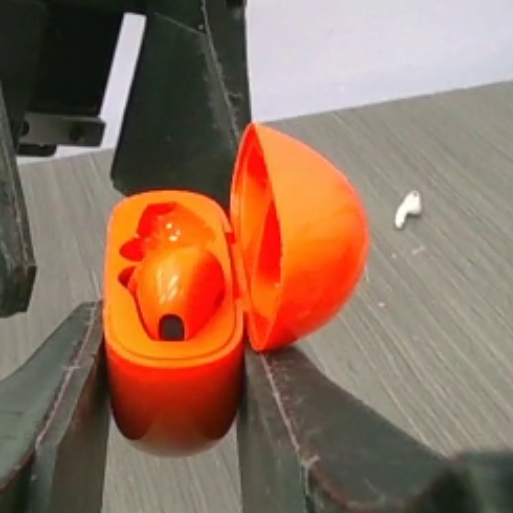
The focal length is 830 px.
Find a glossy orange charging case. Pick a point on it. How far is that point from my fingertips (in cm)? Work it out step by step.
Where the fingertips would meet: at (173, 323), depth ~ 14.9 cm
Glossy orange charging case: at (204, 279), depth ~ 12.0 cm
Ahead = object depth - fingertip depth = 12.0 - 14.9 = -2.9 cm
Right of the fingertips ~ 0.5 cm
Down from the fingertips ~ -1.0 cm
Straight-line distance = sqrt(ahead**2 + right**2 + down**2) = sqrt((-2.9)**2 + 0.5**2 + (-1.0)**2) = 3.1 cm
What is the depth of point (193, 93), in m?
0.217
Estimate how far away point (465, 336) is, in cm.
46.9
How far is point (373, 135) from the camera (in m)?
0.704
